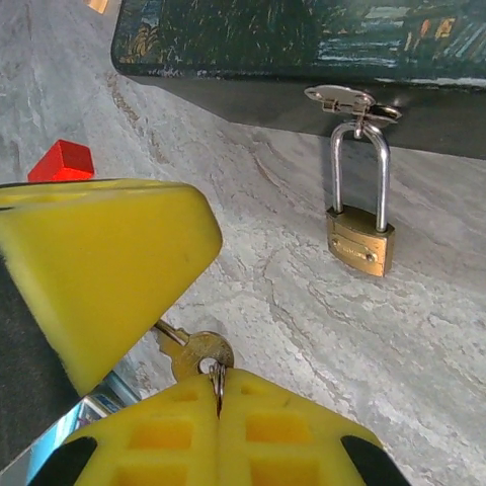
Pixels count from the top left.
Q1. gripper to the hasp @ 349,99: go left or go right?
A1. right

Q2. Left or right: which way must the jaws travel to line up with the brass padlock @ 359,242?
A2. right

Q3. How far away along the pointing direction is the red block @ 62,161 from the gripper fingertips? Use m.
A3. 0.252 m

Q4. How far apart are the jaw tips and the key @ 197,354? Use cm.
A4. 1.1 cm

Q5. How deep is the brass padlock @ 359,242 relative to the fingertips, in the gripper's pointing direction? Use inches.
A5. 3.3 in

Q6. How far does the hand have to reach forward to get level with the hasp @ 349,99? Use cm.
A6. 5.7 cm

